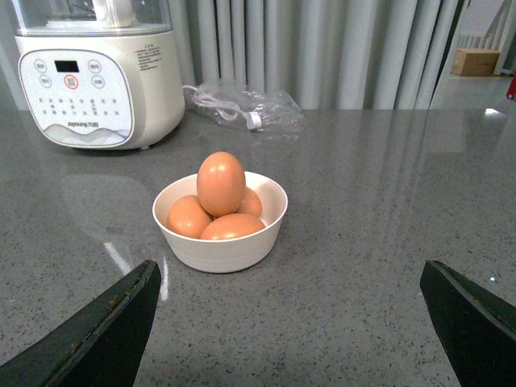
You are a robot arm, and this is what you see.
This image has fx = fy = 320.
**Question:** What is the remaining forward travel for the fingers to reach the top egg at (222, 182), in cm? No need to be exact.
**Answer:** 16 cm.

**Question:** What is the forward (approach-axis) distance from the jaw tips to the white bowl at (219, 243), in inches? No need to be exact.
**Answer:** 4 in.

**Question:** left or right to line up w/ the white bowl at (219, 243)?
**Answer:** Left.

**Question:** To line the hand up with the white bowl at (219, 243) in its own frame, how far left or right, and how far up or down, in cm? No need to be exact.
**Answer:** Left 4 cm and down 8 cm.

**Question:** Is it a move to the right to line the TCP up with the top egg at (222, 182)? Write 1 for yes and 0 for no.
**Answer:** 0

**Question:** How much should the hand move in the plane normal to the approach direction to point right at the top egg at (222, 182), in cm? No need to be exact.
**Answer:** Left 4 cm and down 5 cm.

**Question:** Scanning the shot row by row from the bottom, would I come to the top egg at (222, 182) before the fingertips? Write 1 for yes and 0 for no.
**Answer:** 0.

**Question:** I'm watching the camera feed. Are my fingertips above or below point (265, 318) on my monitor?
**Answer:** Above.

